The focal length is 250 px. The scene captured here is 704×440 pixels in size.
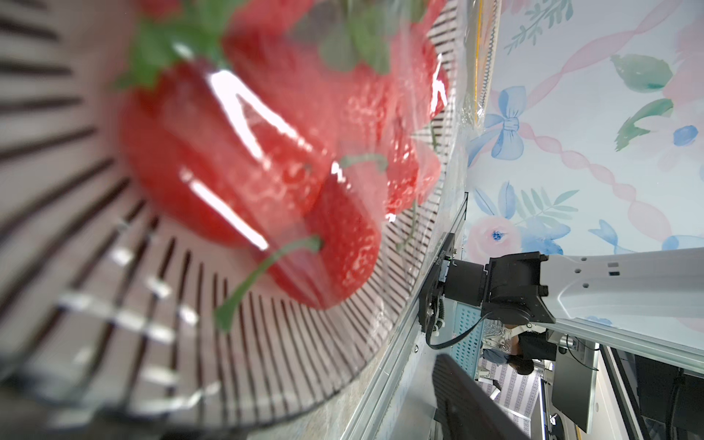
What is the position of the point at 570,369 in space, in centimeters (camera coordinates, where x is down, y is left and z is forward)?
(45.5, -75.2, 82.3)

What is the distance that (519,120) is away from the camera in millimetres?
544

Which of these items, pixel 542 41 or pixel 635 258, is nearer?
pixel 635 258

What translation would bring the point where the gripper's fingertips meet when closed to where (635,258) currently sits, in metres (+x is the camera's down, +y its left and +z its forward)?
(-0.015, -0.313, 0.171)

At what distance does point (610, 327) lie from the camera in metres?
0.57

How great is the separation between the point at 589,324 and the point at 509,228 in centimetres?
27.1

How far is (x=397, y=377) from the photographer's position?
0.942 feet

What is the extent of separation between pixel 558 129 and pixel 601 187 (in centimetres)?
14.1

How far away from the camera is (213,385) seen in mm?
80

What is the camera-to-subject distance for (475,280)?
0.38m

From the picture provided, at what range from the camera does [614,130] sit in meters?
0.47

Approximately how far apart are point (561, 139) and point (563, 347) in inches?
28.54

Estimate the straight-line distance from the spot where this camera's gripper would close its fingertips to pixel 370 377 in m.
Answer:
0.14

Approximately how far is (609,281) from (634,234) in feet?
1.26

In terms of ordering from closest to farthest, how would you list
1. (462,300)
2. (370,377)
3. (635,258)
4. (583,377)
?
(370,377) → (635,258) → (462,300) → (583,377)

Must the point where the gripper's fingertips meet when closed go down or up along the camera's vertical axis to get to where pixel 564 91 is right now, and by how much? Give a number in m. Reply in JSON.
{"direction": "up", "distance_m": 0.299}

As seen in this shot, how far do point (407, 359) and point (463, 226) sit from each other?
1.415ft

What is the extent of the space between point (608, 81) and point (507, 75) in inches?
6.50

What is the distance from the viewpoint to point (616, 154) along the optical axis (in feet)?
1.58

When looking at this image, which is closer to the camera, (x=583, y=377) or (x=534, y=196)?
(x=534, y=196)

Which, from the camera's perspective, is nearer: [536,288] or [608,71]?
[536,288]

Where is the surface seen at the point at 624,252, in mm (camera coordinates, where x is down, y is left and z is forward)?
(58, -596, 526)

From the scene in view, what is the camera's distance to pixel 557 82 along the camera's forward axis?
1.618 feet

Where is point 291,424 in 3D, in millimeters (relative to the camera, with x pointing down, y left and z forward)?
(96, 28, 126)

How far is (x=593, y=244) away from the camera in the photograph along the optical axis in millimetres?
549

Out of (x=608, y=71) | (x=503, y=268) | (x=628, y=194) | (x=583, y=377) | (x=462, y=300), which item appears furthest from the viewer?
(x=583, y=377)
